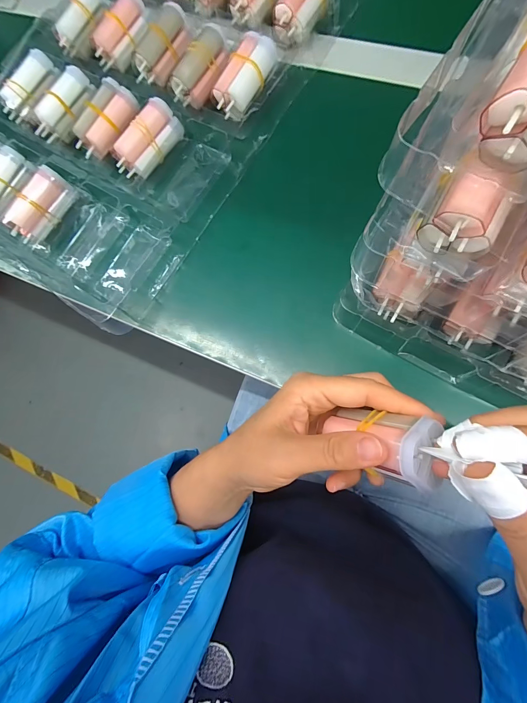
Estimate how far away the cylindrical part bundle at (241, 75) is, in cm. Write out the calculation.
Edges: (269, 37), (225, 118)
True span ≈ 8.4 cm
Apparent span = sqrt((269 - 225)^2 + (118 - 37)^2) = 92 px
Focal length ≈ 310 px
Depth = focal length * true span / apparent span = 310 * 8.4 / 92 = 28.3 cm
